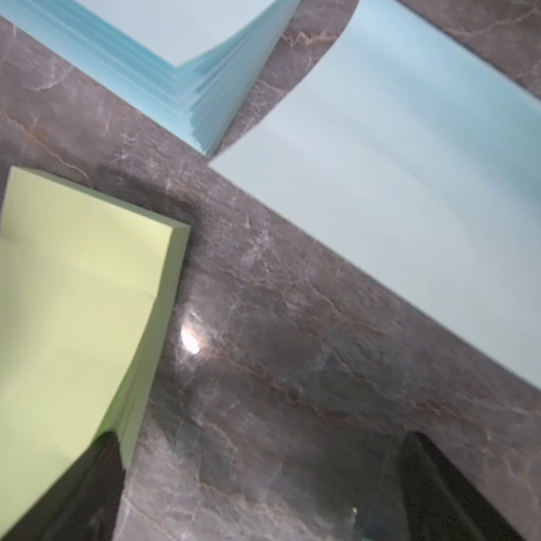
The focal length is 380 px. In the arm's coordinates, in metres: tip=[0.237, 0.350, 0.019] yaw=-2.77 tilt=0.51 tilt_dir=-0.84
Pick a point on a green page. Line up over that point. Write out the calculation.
Green page: pixel (37, 369)
Where the gripper would land: (268, 432)
Gap right in the picture ≈ -0.056 m
Gap up in the picture ≈ 0.019 m
Picture right, in the arm's axes = (cos(yaw), sin(yaw)) = (cos(-2.77), sin(-2.77)) = (-0.932, -0.363)
Picture up, in the arm's axes = (-sin(yaw), cos(yaw)) = (0.363, -0.932)
Move = gap right * picture right + gap up * picture up = -0.056 * (-0.932, -0.363) + 0.019 * (0.363, -0.932) = (0.059, 0.003) m
Goal = tip + move = (0.237, 0.350) + (0.059, 0.003) = (0.296, 0.353) m
Distance to move = sqrt(0.059^2 + 0.003^2) = 0.059 m
Lined up before moving (within 0.02 m)? 0.059 >= 0.02, so no
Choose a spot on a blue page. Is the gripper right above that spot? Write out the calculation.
Blue page: pixel (418, 163)
Where the gripper would land: (268, 432)
Gap right in the picture ≈ 0.039 m
Gap up in the picture ≈ 0.070 m
Picture right, in the arm's axes = (cos(yaw), sin(yaw)) = (cos(-2.77), sin(-2.77)) = (-0.932, -0.363)
Picture up, in the arm's axes = (-sin(yaw), cos(yaw)) = (0.363, -0.932)
Move = gap right * picture right + gap up * picture up = 0.039 * (-0.932, -0.363) + 0.070 * (0.363, -0.932) = (-0.011, -0.079) m
Goal = tip + move = (0.237, 0.350) + (-0.011, -0.079) = (0.226, 0.271) m
Distance to move = sqrt((-0.011)^2 + (-0.079)^2) = 0.080 m
Lined up (within 0.02 m)? 0.080 >= 0.02, so no
